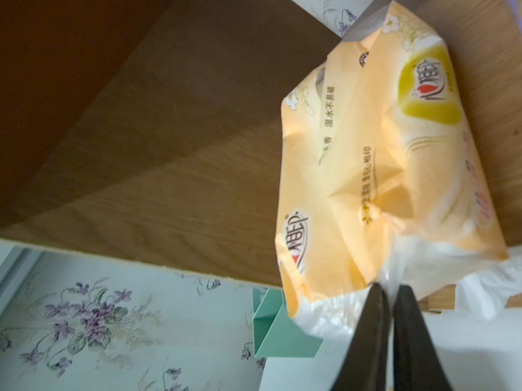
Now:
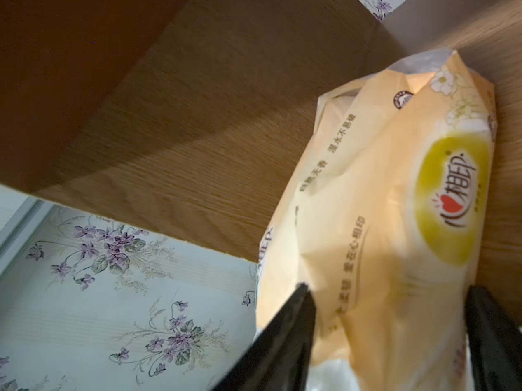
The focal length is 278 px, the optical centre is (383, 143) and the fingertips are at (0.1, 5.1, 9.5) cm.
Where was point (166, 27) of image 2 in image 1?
[126, 60]
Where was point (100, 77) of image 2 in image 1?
[59, 109]
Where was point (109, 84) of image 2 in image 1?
[69, 117]
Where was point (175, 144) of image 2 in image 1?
[144, 170]
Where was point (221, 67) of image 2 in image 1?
[187, 92]
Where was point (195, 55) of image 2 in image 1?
[159, 83]
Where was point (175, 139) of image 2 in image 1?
[144, 165]
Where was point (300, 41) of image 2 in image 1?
[265, 61]
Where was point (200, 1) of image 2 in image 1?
[159, 33]
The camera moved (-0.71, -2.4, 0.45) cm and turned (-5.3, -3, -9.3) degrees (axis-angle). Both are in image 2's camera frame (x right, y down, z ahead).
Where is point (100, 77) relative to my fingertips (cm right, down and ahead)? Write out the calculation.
Same point in image 1: (59, 109)
Lens distortion: small
Corrected for the turn = (59, 109) rotated by (5.3, 3, 9.3) degrees = (96, 36)
Parallax in y = 36 − 77 = -41 px
Pixels from centre = 36 − 143 = -107 px
Depth = (focal length × move down − pixels from centre × move ahead) / parallax = (278 × (-2.4) − (-107) × 0.45) / (-41) = (-667.2 − (-48.15)) / (-41) = -619.05 / (-41) = 15.1 cm
Right of the camera ≈ -15.4 cm
Down from the camera ≈ -3.3 cm
Offset = (right, down, depth) − fingertips = (-15.4, -3.3, 15.1) − (0.1, 5.1, 9.5) = (-15.5, -8.4, 5.6) cm
Between the fingers? no
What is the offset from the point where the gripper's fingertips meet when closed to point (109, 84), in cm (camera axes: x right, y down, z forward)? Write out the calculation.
Same point in image 1: (69, 117)
Lens distortion: small
Corrected for the turn = (69, 117) rotated by (5.3, 3, 9.3) degrees = (104, 45)
Parallax in y = 45 − 84 = -39 px
Pixels from centre = 45 − 143 = -98 px
Depth = (focal length × move down − pixels from centre × move ahead) / parallax = (278 × (-2.4) − (-98) × 0.45) / (-39) = (-667.2 − (-44.1)) / (-39) = -623.1 / (-39) = 16.0 cm
Right of the camera ≈ -15.8 cm
Down from the camera ≈ -3.1 cm
Offset = (right, down, depth) − fingertips = (-15.8, -3.1, 16.0) − (0.1, 5.1, 9.5) = (-15.9, -8.2, 6.5) cm
Between the fingers? no
